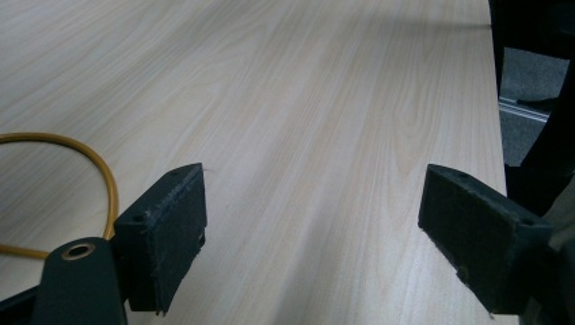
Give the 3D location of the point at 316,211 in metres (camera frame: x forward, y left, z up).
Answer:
(0.186, -0.018, -0.031)

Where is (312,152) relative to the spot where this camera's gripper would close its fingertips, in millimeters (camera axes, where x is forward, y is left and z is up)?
(102, -9, 15)

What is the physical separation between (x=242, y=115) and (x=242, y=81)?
0.042m

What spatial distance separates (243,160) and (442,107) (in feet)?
0.578

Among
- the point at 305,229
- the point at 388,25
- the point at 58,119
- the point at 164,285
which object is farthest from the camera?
the point at 388,25

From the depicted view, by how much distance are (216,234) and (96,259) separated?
0.374 feet

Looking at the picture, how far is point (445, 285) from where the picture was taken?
163 mm

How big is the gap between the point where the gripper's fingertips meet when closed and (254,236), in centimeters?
7.7

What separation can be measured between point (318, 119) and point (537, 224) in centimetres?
18.2

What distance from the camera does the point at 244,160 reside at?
0.683 ft

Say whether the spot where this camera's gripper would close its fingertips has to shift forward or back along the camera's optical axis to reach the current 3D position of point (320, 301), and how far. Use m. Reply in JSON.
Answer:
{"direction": "forward", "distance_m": 0.041}

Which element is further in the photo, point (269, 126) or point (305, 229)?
point (269, 126)

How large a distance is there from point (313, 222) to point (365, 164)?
0.061m

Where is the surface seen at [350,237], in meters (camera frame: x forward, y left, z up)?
(0.177, -0.038, -0.045)

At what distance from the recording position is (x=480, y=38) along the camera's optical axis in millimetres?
324

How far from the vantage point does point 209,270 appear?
16.2 cm

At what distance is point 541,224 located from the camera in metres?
0.063

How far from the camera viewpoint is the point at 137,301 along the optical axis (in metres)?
0.069

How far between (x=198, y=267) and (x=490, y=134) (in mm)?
238

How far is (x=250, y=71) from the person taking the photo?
0.883ft

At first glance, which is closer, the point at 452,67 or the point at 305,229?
the point at 305,229

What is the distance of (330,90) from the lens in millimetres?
258

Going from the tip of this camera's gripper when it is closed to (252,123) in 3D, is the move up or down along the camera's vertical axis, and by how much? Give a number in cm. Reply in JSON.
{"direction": "up", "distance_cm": 3.8}

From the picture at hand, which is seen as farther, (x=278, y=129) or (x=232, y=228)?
(x=278, y=129)

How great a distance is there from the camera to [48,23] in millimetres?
304

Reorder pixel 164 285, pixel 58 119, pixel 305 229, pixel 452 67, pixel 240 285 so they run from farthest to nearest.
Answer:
pixel 452 67 > pixel 58 119 > pixel 305 229 > pixel 240 285 > pixel 164 285

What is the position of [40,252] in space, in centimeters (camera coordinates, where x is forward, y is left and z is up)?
(16.2, 13.7, -5.0)
